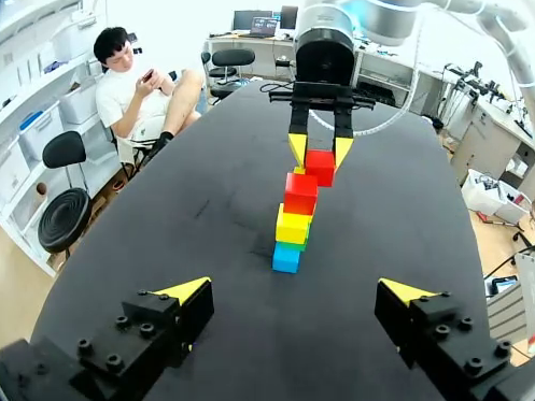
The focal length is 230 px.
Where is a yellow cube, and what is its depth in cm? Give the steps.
Location: (291, 226)
Edges: (277, 221), (308, 228)
Apparent size = √((308 - 277)² + (228 - 221)²) = 32 px
Real size ≈ 3.1 cm
Distance from the camera = focal length · real size / apparent size = 230 · 3.1 / 32 = 22.3 cm
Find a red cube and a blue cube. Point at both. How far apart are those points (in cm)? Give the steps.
Red cube: at (320, 162), depth ≈ 23.9 cm
Blue cube: at (286, 258), depth ≈ 26.0 cm
Offset across the image ≈ 11.4 cm
Depth offset = 26.0 - 23.9 = 2.1 cm
Straight-line distance = √(offset across the image² + depth offset²) = √(11.4² + 2.1²) = 11.6 cm
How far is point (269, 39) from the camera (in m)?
2.037
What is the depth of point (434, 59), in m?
2.036
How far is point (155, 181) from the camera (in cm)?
36.8
